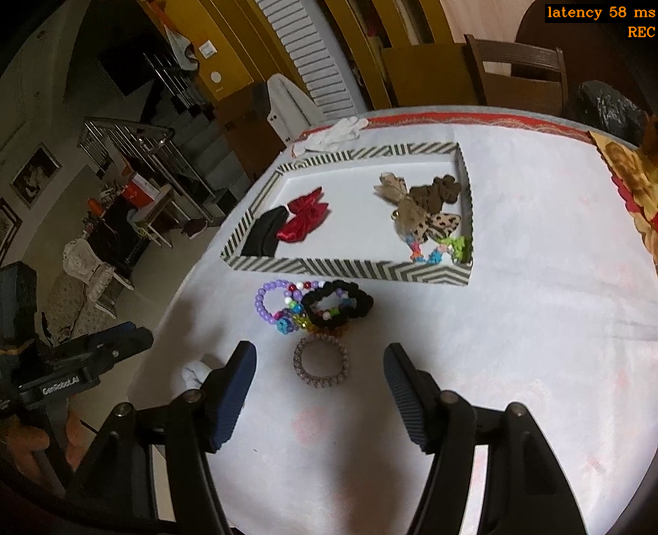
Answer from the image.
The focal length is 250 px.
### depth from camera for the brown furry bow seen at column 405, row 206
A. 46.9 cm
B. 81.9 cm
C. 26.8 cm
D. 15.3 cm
C.

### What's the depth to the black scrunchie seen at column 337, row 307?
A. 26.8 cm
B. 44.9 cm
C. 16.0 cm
A.

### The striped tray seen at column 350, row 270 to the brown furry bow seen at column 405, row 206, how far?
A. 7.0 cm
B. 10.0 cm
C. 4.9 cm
B.

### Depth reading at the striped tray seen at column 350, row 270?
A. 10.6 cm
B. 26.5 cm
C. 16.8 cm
B.

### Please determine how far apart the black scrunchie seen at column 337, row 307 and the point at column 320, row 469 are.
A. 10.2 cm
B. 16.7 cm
B.

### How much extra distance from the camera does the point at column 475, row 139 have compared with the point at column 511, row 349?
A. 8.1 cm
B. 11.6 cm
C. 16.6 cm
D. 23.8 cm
C.

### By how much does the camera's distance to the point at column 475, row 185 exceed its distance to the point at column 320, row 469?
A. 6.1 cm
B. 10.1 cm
B.

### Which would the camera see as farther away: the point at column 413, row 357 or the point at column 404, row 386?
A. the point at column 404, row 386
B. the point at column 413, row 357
B.

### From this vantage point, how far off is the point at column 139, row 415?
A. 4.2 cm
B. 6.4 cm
B.

